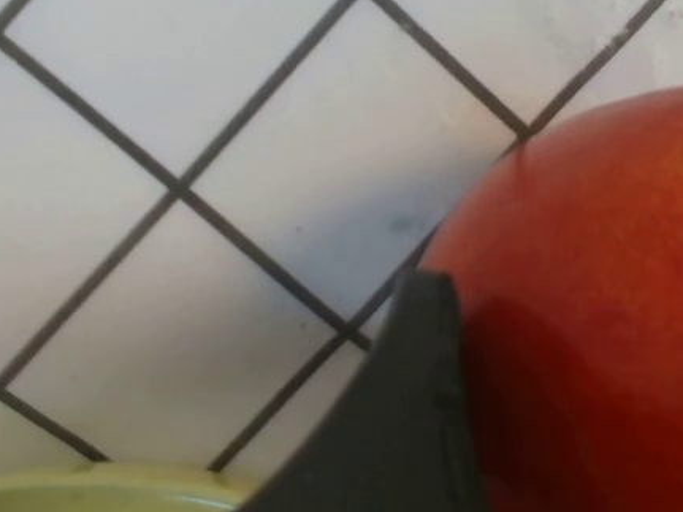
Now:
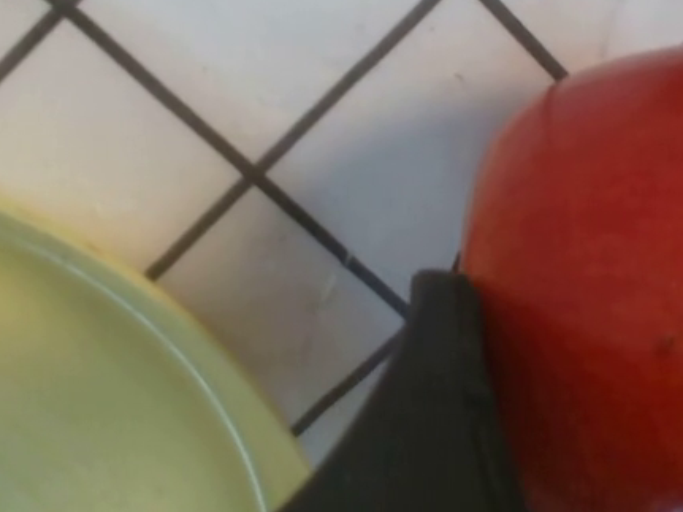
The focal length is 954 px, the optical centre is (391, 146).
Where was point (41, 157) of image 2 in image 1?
hidden
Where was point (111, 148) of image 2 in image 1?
hidden
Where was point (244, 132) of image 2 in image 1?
hidden
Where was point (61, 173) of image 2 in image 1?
hidden
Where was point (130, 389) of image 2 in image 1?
out of view
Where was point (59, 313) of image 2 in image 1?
out of view
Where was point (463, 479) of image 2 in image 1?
on the gripper
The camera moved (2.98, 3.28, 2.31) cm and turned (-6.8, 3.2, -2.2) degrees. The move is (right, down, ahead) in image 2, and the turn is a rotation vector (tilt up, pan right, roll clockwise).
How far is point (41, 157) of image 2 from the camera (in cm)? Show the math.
Match in image 1: hidden, so can't triangulate
Depth by eye: about 15.4 cm
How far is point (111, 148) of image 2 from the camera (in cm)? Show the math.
Match in image 1: hidden, so can't triangulate
Depth by eye: about 15.5 cm
